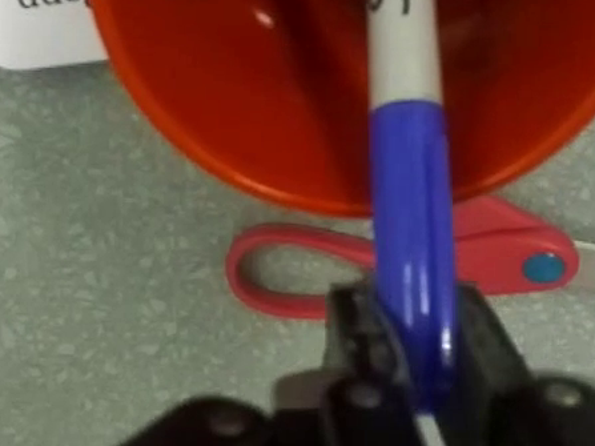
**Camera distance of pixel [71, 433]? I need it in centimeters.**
33.5 centimeters

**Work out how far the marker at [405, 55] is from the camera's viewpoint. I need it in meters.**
0.166 meters

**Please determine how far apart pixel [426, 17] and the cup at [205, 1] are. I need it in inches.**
1.9 inches

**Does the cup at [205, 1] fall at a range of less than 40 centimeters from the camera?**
yes

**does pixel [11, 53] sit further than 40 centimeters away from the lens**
no

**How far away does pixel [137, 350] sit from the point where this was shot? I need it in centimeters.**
31.2 centimeters

